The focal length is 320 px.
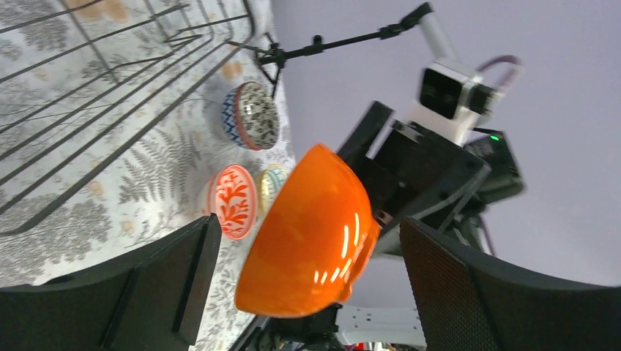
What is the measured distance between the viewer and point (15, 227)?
0.883 ft

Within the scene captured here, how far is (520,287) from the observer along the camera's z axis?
6.3cm

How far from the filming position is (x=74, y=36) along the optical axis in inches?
12.87

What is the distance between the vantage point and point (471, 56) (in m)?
0.713

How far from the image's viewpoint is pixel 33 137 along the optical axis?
28.6 centimetres

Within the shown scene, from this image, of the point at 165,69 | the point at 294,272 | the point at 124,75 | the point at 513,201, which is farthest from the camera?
the point at 513,201

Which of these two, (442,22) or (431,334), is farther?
(442,22)

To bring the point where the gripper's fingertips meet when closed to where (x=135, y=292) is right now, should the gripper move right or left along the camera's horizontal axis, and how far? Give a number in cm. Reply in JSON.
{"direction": "left", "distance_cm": 4.2}

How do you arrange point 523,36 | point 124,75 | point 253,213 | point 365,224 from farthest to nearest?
point 523,36
point 253,213
point 124,75
point 365,224

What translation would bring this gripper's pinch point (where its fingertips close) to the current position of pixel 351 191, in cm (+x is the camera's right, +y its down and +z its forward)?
(2.5, -1.2, 2.9)

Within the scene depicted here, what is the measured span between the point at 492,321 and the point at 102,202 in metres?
0.384

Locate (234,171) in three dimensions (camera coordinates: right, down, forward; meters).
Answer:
(-0.123, -0.012, 0.502)

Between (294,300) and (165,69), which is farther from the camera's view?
(165,69)

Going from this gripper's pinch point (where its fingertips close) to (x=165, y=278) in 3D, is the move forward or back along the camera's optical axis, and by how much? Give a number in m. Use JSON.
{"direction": "back", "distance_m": 0.056}

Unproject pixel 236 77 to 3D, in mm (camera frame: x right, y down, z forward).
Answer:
(-147, -198, 610)

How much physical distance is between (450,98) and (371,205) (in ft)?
0.383

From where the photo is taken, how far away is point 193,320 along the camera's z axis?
117 millimetres

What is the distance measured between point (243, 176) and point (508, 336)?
1.569 feet

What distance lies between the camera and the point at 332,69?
821mm

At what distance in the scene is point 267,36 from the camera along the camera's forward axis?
74.2cm

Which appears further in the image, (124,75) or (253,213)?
(253,213)

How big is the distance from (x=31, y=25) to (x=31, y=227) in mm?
188

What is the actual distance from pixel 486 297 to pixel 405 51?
2.572 ft

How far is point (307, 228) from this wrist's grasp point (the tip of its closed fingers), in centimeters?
1.4

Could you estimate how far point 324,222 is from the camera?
0.164m

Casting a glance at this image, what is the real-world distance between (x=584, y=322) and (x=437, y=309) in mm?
56

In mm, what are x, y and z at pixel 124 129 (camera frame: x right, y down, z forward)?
(-225, -60, 374)
